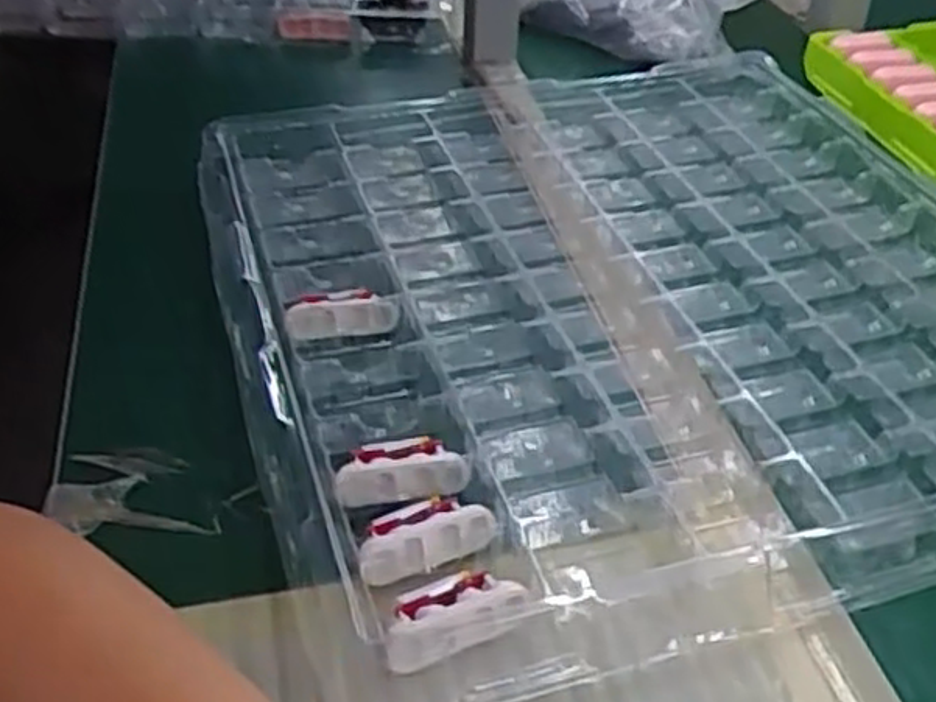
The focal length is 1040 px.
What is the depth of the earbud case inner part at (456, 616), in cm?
42.5
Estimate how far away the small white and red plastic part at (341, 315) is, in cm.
59.1
